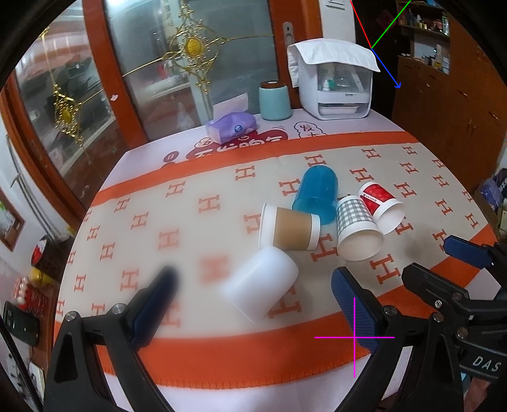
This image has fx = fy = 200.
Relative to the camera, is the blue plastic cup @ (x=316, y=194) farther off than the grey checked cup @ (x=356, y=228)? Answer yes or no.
yes
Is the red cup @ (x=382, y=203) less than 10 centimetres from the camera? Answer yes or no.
no
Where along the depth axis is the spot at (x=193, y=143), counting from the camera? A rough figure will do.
around 60 centimetres
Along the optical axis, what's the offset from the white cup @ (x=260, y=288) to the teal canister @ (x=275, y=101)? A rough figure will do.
around 35 centimetres
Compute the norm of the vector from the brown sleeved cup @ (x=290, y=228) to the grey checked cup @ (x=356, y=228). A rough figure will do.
around 9 centimetres
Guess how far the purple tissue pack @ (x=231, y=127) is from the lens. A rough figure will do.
around 53 centimetres
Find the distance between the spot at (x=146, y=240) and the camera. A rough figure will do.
around 35 centimetres
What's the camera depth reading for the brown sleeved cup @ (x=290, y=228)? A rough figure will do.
around 25 centimetres
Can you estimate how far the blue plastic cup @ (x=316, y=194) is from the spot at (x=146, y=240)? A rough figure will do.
around 33 centimetres
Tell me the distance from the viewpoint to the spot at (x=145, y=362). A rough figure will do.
around 19 centimetres
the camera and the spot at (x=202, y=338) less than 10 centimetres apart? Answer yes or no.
no
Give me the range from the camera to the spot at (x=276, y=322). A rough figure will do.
around 23 centimetres
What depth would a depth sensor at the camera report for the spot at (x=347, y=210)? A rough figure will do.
around 26 centimetres
